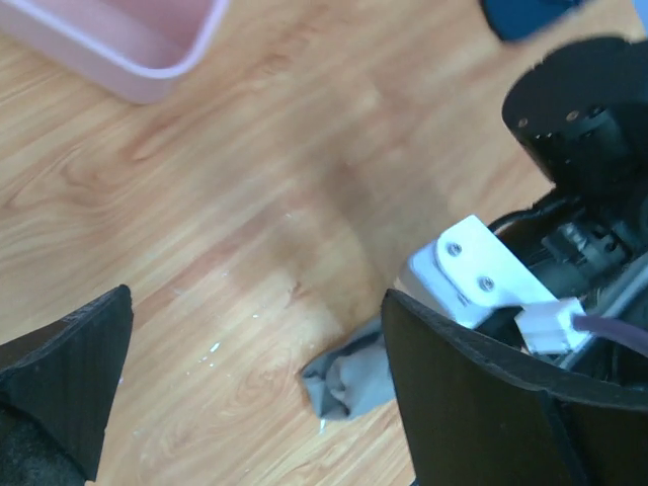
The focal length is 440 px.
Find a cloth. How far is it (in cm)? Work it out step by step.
Pixel: (346, 379)
Edges: (338, 347), (371, 410)
Size in pixels = √((371 − 338)² + (410 − 347)²) = 71 px
Actual size ≈ 5.3 cm
Distance from the camera = focal length × actual size ÷ size in pixels = 440 × 5.3 ÷ 71 = 32.8 cm
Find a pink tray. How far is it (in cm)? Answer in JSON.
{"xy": [132, 43], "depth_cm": 30.6}
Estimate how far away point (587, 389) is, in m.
0.071
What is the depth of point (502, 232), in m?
0.257
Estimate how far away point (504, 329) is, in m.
0.183
